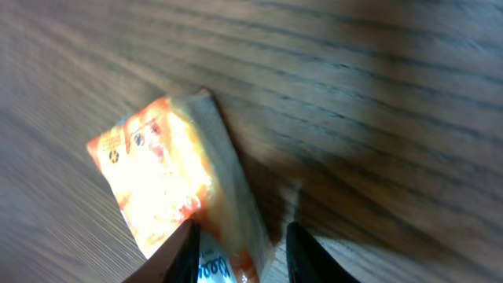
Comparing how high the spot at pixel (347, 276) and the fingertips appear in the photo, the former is lower.
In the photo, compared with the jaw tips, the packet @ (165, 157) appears higher.
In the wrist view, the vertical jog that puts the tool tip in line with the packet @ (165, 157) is 0.029 metres up.
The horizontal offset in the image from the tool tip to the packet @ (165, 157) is 0.029 metres left.
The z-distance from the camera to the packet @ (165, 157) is 0.088 metres.
